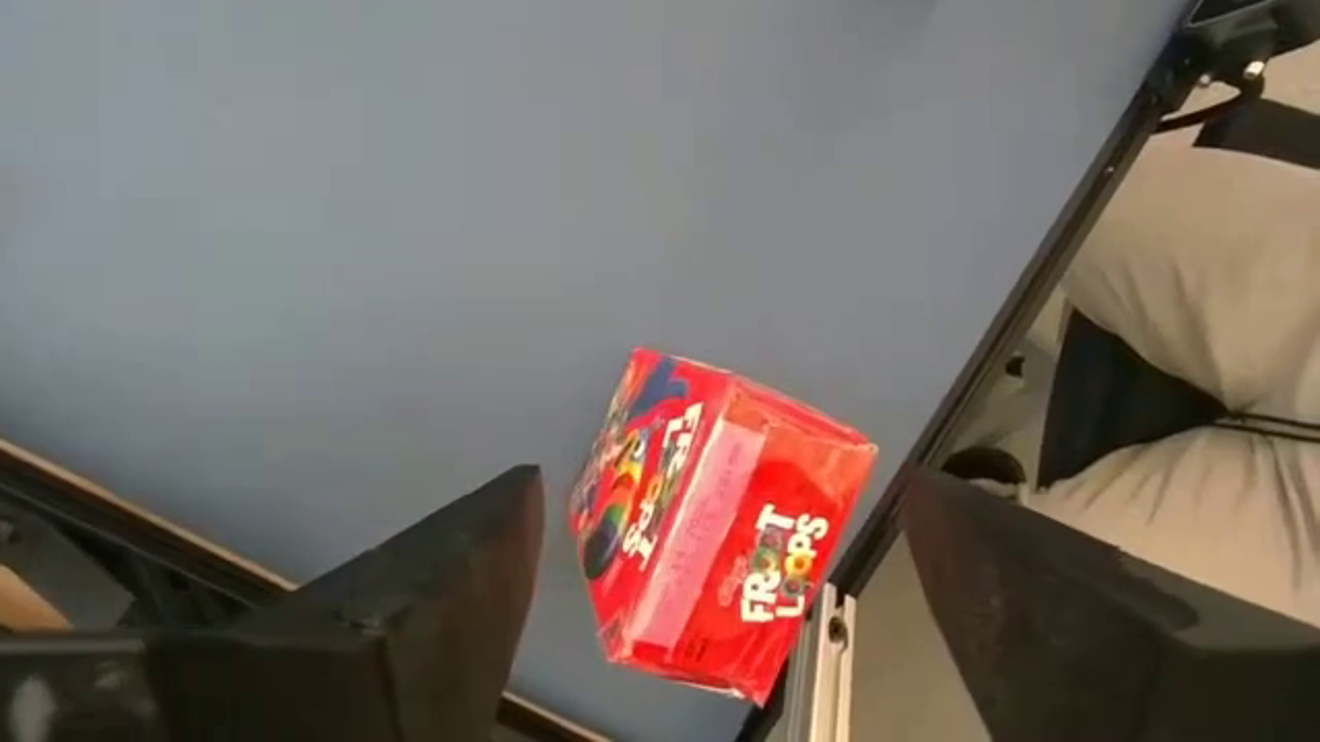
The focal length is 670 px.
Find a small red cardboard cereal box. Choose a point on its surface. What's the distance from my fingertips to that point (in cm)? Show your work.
Where the fingertips would meet: pixel (728, 494), depth ≈ 11.0 cm
Small red cardboard cereal box: pixel (712, 497), depth ≈ 15.2 cm
Forward = object depth - fingertip depth = 15.2 - 11.0 = 4.2 cm
Right of the fingertips ≈ 0.0 cm
Down from the fingertips ≈ 0.8 cm
Distance = √(forward² + right² + down²) = √(4.2² + 0.0² + 0.8²) = 4.3 cm
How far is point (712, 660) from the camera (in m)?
0.157
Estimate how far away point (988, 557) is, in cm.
8.2
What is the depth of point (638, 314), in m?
0.264
